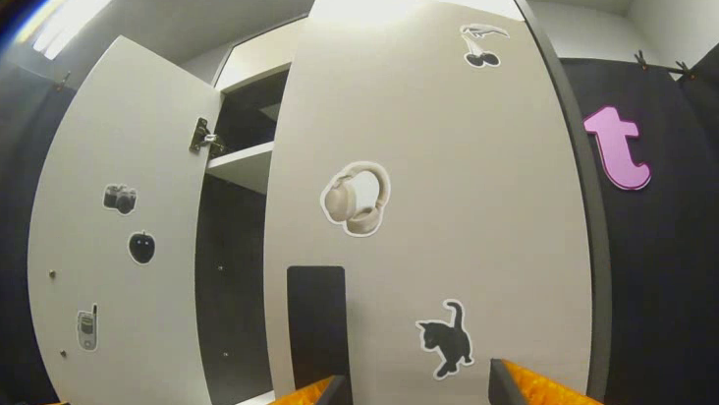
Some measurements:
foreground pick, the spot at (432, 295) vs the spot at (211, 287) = the spot at (432, 295)
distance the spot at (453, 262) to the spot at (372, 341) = 8.4 centimeters
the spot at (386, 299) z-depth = 20.3 centimeters
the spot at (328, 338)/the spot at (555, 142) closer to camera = the spot at (328, 338)
